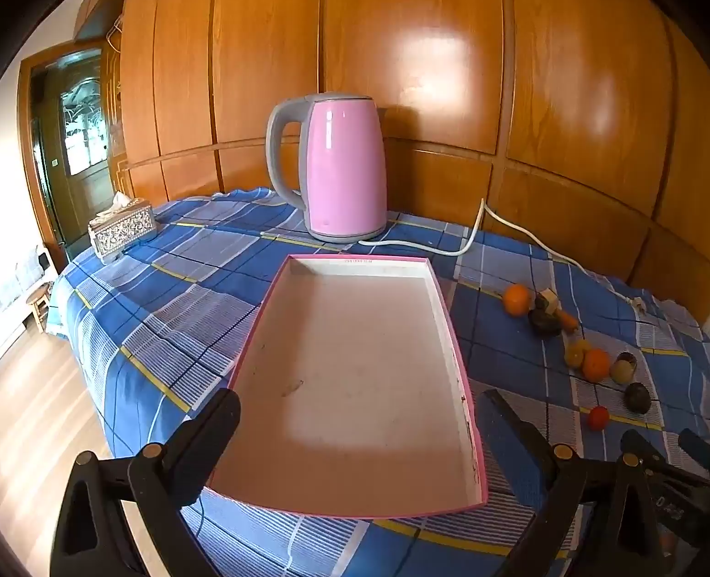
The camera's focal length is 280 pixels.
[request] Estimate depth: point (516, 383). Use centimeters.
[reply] Maybe 23.6 centimeters.
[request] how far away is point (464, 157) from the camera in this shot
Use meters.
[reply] 0.482 meters.
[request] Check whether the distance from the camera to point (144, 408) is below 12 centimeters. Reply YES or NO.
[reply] NO
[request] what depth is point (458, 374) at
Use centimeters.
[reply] Estimated at 21.6 centimeters.
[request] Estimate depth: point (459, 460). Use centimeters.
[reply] I'd say 17.1 centimeters.
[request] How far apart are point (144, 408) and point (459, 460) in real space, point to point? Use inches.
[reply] Just about 11.6 inches.
